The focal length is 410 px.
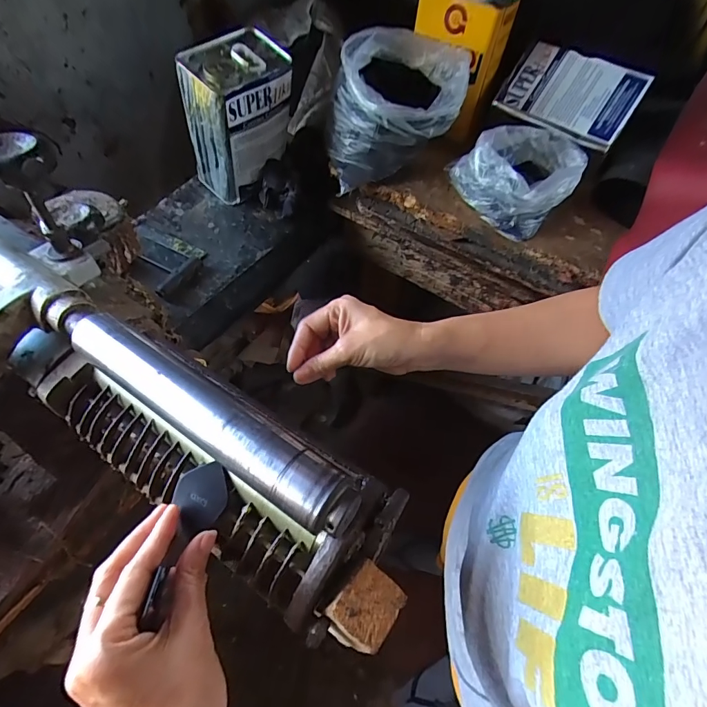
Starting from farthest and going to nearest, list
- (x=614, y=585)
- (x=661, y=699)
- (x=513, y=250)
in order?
1. (x=513, y=250)
2. (x=614, y=585)
3. (x=661, y=699)

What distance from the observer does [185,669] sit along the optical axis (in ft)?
0.709

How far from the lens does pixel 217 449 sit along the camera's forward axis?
0.269m

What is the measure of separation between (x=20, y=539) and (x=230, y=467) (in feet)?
1.180

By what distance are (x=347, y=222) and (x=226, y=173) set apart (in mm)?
245

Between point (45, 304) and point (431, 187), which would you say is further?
point (431, 187)

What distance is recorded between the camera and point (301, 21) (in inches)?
43.87

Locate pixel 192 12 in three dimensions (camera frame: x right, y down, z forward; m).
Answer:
(-0.405, -0.862, 1.046)

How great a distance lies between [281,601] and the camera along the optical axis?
270 millimetres

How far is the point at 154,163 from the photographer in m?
1.104

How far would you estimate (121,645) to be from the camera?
20.9 cm

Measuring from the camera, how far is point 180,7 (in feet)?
3.354

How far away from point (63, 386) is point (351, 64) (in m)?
0.611

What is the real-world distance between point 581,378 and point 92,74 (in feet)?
3.773

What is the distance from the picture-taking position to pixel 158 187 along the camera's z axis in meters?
1.131

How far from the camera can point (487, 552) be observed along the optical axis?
0.303 metres

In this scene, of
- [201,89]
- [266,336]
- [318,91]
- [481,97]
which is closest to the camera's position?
[201,89]

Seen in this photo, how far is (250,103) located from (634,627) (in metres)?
0.764

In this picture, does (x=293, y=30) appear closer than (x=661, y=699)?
No

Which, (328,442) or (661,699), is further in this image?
(328,442)

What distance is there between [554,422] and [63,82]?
1.132 meters

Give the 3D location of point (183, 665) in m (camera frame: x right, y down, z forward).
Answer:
(-0.089, 0.163, 0.217)

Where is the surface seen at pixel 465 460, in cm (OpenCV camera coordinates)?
(38.3, 36.7, 142.4)
